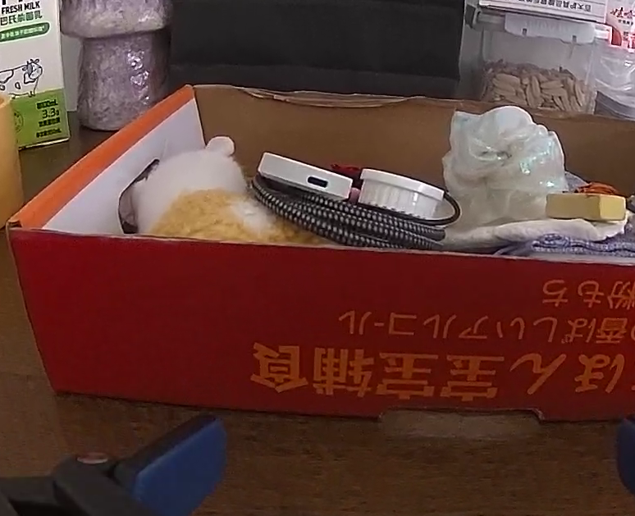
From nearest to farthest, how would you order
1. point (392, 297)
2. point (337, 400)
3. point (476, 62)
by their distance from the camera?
point (392, 297) → point (337, 400) → point (476, 62)

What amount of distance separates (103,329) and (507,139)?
19.9cm

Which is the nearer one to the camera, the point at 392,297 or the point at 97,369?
the point at 392,297

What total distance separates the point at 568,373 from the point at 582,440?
29mm

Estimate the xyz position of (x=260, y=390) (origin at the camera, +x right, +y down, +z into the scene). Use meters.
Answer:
(-0.021, 0.046, 0.214)

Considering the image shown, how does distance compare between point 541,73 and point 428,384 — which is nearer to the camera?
point 428,384

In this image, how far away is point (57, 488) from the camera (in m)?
0.086

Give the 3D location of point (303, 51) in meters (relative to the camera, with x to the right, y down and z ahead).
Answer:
(-0.016, -0.178, 0.511)

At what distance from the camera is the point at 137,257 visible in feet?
0.626

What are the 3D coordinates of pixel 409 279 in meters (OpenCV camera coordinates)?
(0.028, 0.006, 0.185)

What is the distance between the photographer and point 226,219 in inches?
9.17

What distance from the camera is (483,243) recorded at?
0.910ft

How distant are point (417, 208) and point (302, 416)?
0.115 m

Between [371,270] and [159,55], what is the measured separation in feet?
1.474

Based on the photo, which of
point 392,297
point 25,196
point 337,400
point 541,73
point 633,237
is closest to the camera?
point 392,297

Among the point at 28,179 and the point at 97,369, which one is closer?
the point at 97,369

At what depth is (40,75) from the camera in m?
0.502

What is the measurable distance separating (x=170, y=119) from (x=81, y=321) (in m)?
0.176

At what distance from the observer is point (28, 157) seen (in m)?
0.506

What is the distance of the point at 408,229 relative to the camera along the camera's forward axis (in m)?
0.242

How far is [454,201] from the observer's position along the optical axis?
0.308 meters

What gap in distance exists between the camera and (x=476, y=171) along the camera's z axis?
290mm

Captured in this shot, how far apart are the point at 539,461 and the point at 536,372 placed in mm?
32
